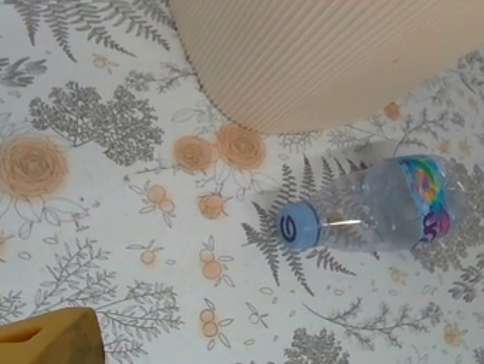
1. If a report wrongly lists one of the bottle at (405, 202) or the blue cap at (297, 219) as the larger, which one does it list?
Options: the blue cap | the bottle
the blue cap
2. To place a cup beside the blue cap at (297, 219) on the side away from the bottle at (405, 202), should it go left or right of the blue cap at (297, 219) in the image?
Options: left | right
left
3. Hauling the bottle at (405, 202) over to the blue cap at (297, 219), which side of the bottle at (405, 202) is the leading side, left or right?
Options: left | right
left
